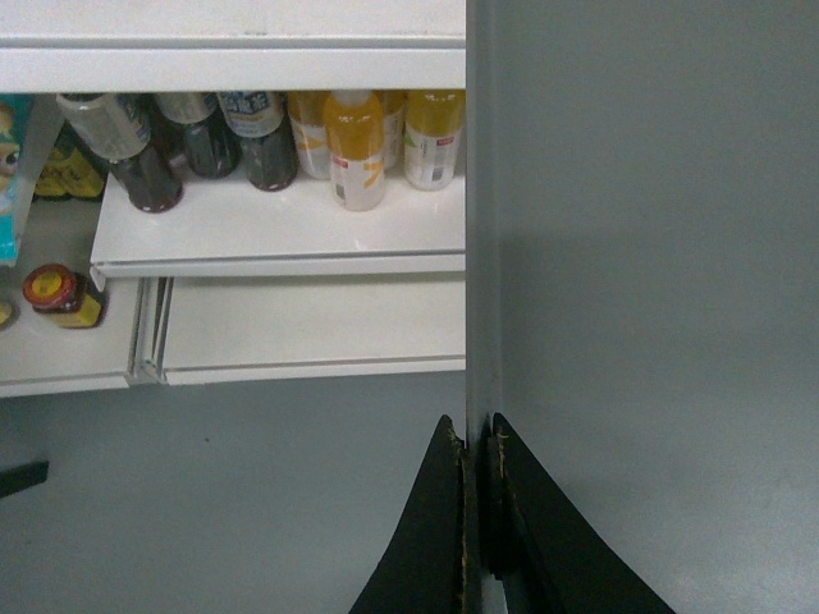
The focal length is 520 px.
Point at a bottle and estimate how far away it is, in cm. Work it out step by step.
Location: (353, 118)
Endpoints: (330, 152), (383, 147)
Size in pixels = √((383 − 330)² + (152 − 147)²) = 53 px
True size ≈ 6.0 cm
Distance = focal length × true size / size in pixels = 520 × 6.0 / 53 = 58.9 cm
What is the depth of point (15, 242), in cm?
55.3
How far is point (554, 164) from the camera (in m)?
0.125
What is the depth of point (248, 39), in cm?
37.3
